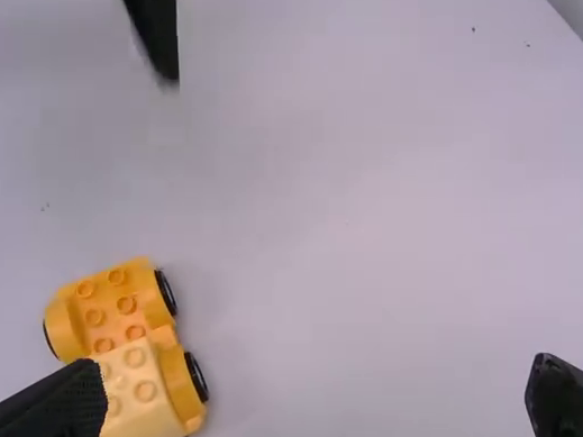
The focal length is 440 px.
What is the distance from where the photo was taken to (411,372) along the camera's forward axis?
0.247 metres

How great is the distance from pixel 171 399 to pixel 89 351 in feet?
0.165

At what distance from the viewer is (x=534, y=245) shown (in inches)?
11.20

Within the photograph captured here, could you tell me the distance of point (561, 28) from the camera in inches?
14.81

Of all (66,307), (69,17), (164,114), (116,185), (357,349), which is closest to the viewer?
(66,307)

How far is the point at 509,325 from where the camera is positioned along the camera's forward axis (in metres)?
0.261

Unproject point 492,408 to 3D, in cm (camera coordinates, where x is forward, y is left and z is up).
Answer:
(24.1, -11.3, -10.7)

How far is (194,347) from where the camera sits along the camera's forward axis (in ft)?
0.810

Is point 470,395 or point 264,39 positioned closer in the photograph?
point 470,395

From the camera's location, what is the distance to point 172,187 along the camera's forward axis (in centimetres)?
28.8

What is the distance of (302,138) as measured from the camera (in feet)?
1.013

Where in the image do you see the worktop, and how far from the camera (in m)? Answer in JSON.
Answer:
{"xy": [377, 238], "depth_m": 0.280}

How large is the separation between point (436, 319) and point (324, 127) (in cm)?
15.1

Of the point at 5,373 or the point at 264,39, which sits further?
the point at 264,39

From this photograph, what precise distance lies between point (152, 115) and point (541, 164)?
0.282 meters

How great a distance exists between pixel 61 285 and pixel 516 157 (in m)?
0.313

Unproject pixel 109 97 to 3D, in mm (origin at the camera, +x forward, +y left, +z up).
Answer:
(315, 128, 85)

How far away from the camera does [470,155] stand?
312 mm
